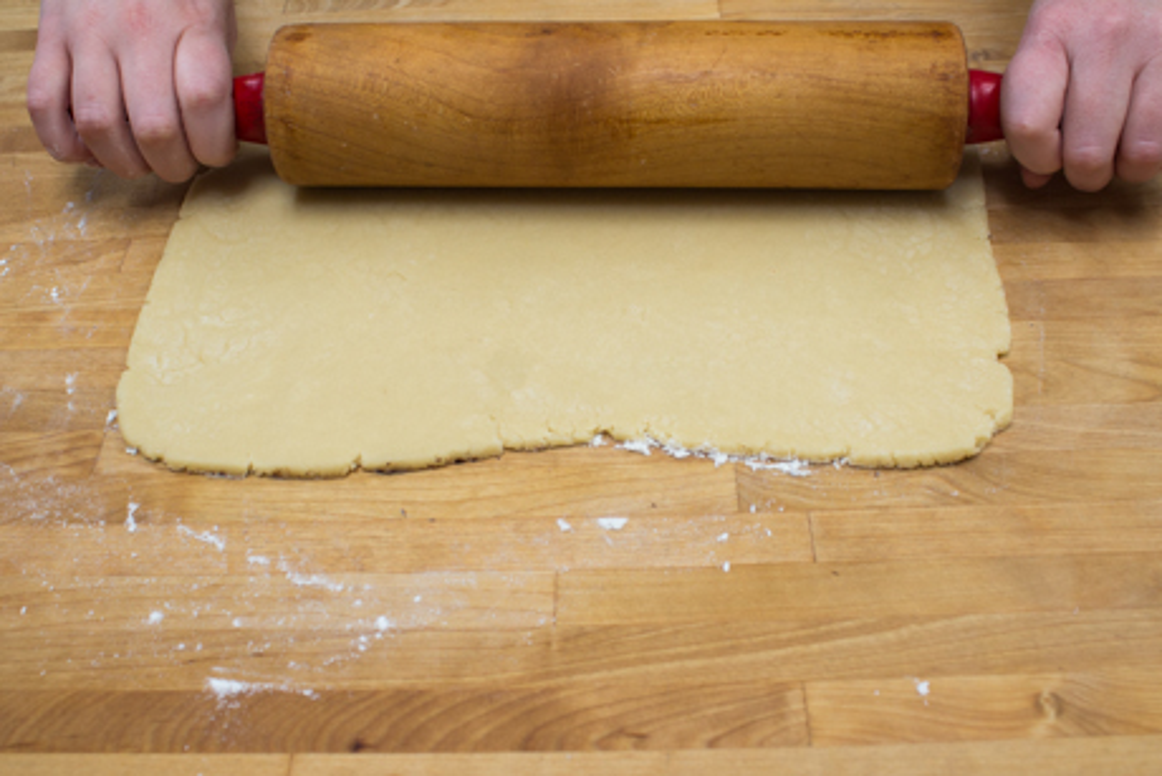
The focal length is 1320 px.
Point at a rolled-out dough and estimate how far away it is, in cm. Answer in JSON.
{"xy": [564, 324], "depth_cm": 55.3}
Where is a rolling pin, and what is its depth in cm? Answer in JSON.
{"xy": [622, 107], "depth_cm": 55.8}
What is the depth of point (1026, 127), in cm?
54.7
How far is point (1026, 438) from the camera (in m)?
0.530
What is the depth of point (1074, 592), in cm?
49.8
